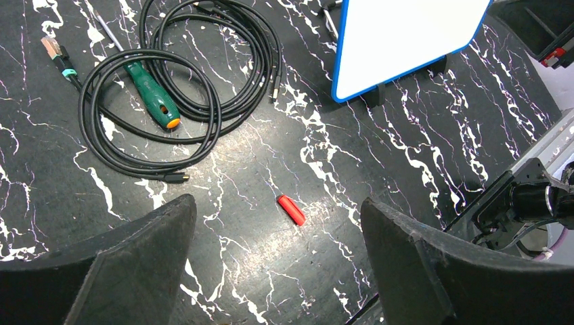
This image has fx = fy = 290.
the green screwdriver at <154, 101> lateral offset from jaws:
134mm left
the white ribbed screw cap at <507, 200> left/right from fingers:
Not in view
